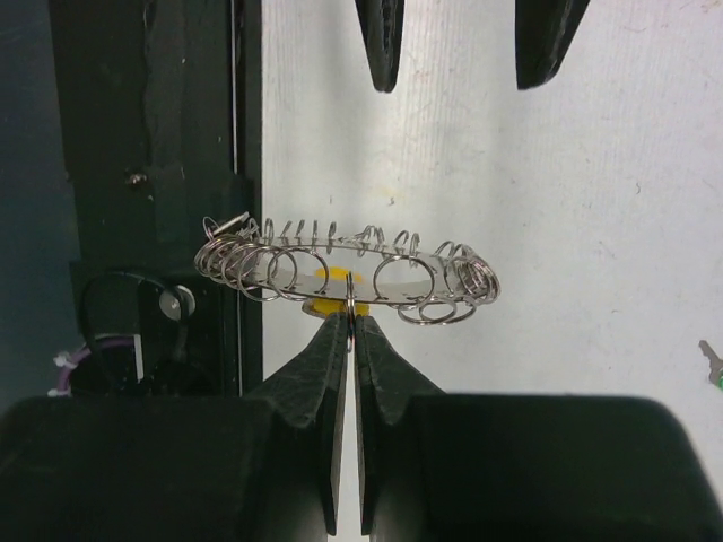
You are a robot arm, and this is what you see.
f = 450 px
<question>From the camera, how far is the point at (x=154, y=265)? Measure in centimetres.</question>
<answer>37.2 cm</answer>
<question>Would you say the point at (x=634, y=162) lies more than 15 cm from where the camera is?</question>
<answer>yes</answer>
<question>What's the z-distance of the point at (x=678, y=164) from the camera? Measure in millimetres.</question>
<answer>368 mm</answer>
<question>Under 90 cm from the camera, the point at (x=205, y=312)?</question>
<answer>yes</answer>
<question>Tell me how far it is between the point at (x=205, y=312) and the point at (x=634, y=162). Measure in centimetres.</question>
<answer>38.0 cm</answer>
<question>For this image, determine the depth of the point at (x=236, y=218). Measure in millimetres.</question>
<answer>363 mm</answer>
